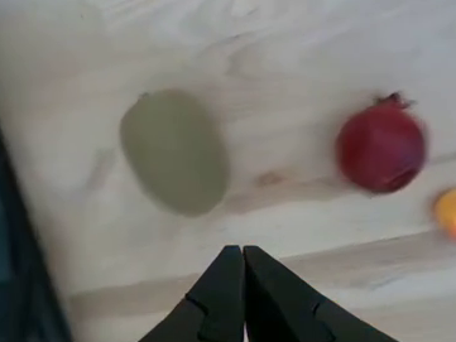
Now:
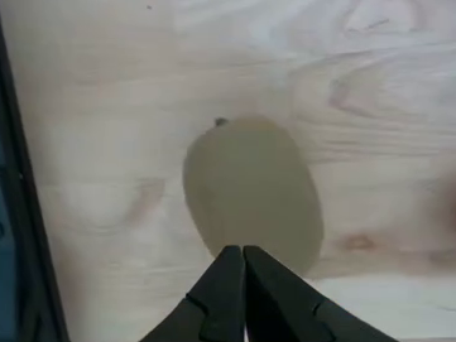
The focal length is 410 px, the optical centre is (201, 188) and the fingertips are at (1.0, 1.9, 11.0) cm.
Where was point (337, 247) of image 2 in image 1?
[254, 186]
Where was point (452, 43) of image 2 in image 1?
[308, 20]
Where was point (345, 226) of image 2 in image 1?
[255, 167]
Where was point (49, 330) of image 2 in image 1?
[41, 286]
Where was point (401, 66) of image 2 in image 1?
[274, 40]
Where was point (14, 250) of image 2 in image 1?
[4, 216]
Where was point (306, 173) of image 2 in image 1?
[215, 128]
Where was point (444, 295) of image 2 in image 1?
[340, 212]
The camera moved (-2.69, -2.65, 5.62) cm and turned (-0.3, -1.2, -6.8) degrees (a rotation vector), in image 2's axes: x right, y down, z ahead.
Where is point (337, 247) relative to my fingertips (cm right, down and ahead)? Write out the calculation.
Match in image 1: (254, 186)
Lens distortion: small
With the camera's turn undone = (254, 186) rotated by (0.3, 1.2, 6.8) degrees = (263, 191)
Shift in x = 263 - 337 = -74 px
Pixels from centre = 263 - 201 = 62 px
Depth = (focal length * move right - pixels from centre * move ahead) / shift = (410 * (-2.69) - 62 * 5.62) / (-74) = (-1102.9 - 348.44) / (-74) = -1451.34 / (-74) = 19.6 cm
Right of the camera = (x - centre x) * depth / focal length = (337 - 201) * 19.6 / 410 = 6.5 cm
Down from the camera = (y - centre y) * depth / focal length = (247 - 188) * 19.6 / 410 = 2.8 cm
From the fingertips = (right, down, depth) - fingertips = (6.5, 2.8, 19.6) - (1.0, 1.9, 11.0) = (5.5, 0.9, 8.6) cm
Between the fingers? no
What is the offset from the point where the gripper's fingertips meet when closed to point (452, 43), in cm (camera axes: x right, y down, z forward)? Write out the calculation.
Match in image 1: (308, 20)
Lens distortion: small
With the camera's turn undone = (308, 20) rotated by (0.3, 1.2, 6.8) degrees = (337, 31)
Shift in x = 337 - 452 = -115 px
Pixels from centre = 337 - 201 = 136 px
Depth = (focal length * move right - pixels from centre * move ahead) / shift = (410 * (-2.69) - 136 * 5.62) / (-115) = (-1102.9 - 764.32) / (-115) = -1867.22 / (-115) = 16.2 cm
Right of the camera: about 10.1 cm
Down from the camera: about -5.8 cm
From the fingertips = (right, down, depth) - fingertips = (10.1, -5.8, 16.2) - (1.0, 1.9, 11.0) = (9.1, -7.7, 5.2) cm
Between the fingers? no
